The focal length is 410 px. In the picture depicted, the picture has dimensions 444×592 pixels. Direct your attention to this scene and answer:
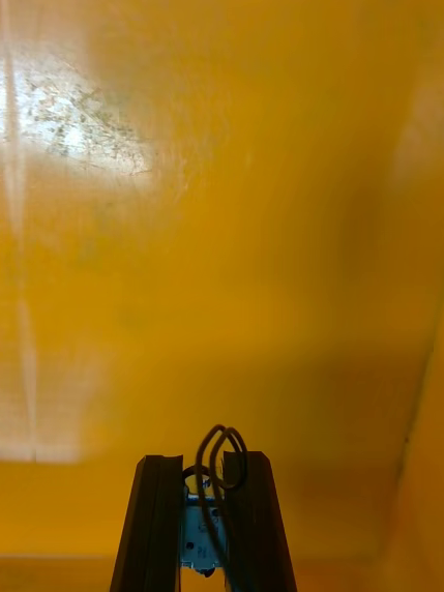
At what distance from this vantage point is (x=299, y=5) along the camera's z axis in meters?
0.118

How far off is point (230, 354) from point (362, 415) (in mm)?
62

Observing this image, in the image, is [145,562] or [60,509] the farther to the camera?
[60,509]

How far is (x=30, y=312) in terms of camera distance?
14.4 centimetres

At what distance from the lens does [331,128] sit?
0.131 meters

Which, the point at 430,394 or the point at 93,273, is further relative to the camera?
the point at 430,394

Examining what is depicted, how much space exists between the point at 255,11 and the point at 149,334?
111mm

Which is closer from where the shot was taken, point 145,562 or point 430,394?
point 145,562

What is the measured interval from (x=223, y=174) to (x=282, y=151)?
0.068 feet

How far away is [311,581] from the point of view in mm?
186

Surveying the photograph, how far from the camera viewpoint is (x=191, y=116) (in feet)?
0.415

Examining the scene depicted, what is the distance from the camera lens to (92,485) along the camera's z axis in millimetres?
171

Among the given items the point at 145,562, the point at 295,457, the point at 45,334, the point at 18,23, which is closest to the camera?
the point at 145,562

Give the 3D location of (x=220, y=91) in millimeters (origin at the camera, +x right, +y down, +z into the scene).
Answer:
(0, -64, 125)

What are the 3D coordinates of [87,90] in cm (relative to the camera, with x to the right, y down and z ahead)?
(-4.2, -6.4, 12.2)

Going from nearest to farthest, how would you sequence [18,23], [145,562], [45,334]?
[145,562] < [18,23] < [45,334]

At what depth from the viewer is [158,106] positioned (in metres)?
0.125

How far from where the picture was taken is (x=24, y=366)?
0.151m

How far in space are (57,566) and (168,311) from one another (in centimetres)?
12.9

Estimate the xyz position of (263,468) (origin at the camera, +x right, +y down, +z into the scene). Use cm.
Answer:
(1.0, 4.2, 10.1)

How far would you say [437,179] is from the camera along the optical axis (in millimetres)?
139
